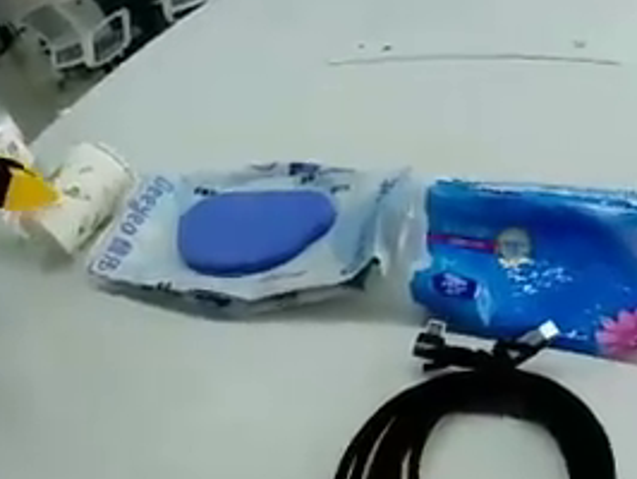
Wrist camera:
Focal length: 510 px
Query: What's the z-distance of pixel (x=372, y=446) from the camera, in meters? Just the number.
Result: 0.185
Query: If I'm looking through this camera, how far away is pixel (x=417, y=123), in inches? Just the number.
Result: 14.7
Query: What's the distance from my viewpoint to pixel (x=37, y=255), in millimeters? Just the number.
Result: 395
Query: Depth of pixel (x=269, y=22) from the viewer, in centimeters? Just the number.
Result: 71.1
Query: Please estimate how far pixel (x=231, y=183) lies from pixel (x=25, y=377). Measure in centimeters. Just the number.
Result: 20.0
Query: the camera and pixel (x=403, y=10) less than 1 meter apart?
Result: yes
